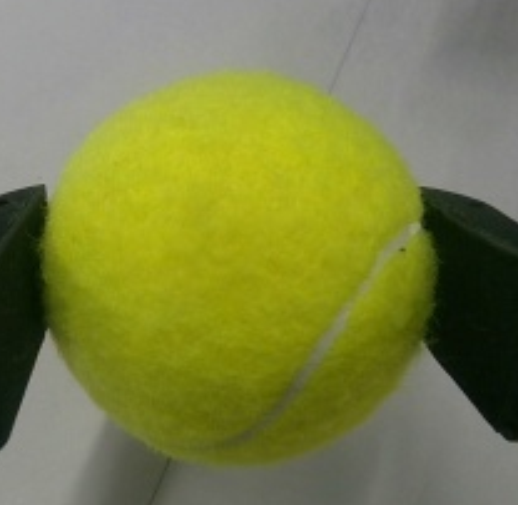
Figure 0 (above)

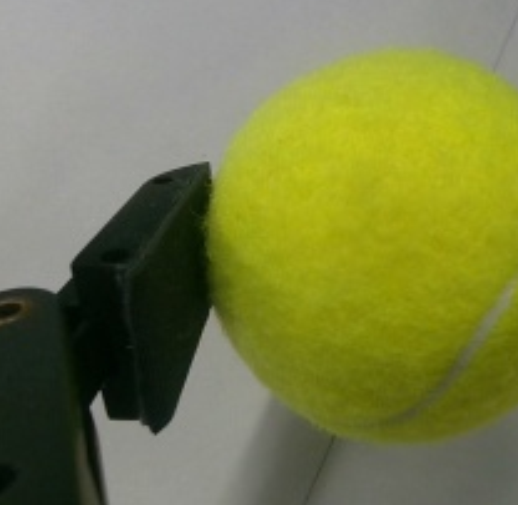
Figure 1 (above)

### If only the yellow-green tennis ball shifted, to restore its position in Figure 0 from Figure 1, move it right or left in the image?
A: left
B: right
A

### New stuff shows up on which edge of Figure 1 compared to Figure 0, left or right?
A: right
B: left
B

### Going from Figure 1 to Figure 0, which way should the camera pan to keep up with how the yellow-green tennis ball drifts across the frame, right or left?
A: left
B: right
A

